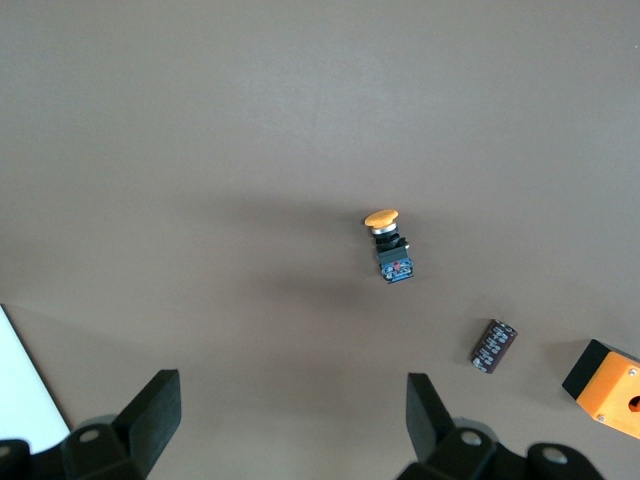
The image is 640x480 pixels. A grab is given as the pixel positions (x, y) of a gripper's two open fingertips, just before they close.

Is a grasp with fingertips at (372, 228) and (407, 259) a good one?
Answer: No

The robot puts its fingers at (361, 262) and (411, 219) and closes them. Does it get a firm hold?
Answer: Yes

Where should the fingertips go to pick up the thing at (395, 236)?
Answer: [[366, 252], [413, 236]]

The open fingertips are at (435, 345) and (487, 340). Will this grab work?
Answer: No

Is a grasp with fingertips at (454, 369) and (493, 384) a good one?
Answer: No

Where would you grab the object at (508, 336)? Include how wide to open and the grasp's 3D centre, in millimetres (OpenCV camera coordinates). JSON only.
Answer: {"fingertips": [[468, 366], [501, 314]], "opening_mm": 79, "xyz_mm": [204, 125, 485]}

